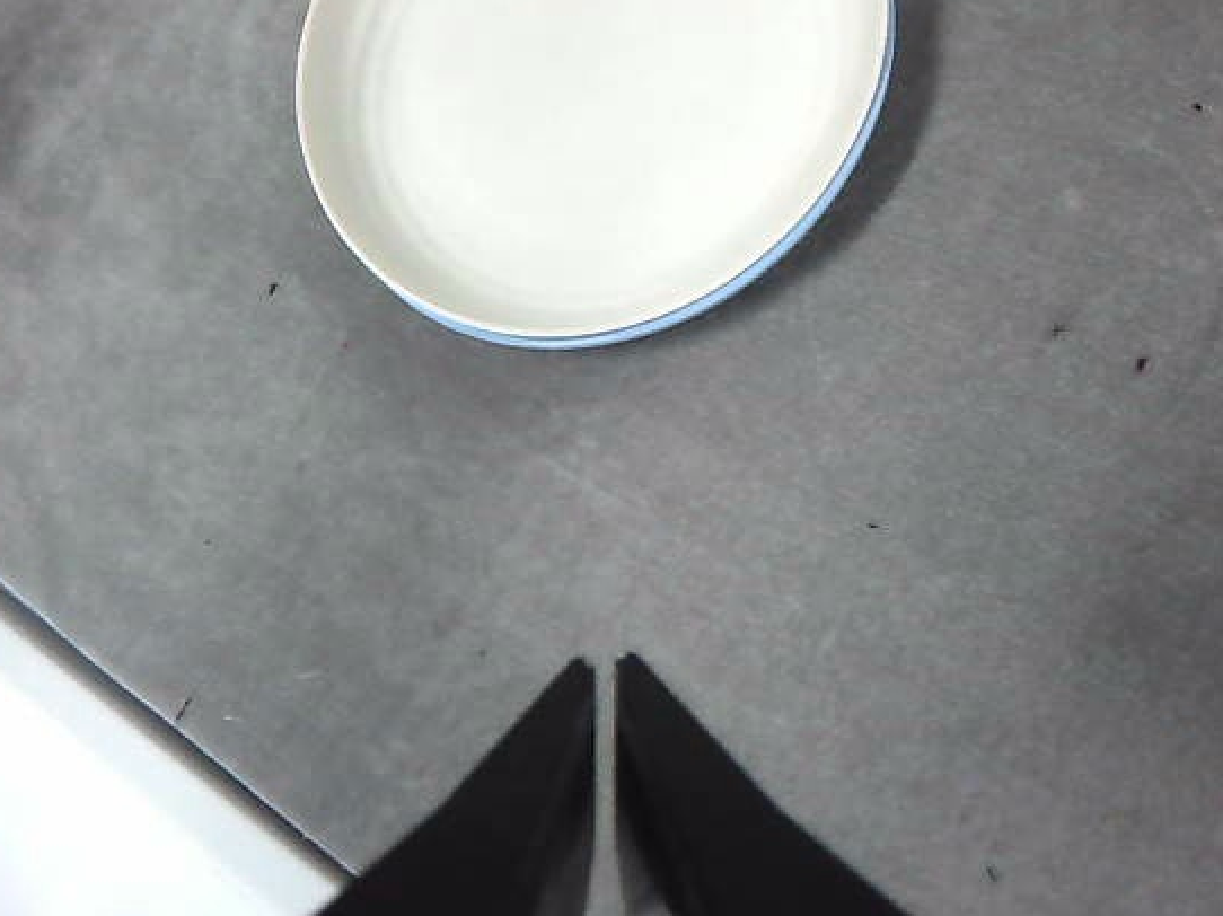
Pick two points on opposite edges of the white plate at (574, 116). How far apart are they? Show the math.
True size ≈ 19.7 cm
Edges: (301, 127), (869, 127)
Apparent size = 869 - 301 = 568 px
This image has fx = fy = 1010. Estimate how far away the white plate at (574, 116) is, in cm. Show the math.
Depth = focal length · true size / apparent size = 1010 · 19.7 / 568 = 35.0 cm
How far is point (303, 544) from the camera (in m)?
0.361
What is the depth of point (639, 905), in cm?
10.7
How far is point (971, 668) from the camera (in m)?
0.285
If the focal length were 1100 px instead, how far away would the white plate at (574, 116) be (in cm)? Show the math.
Depth = focal length · true size / apparent size = 1100 · 19.7 / 568 = 38.2 cm
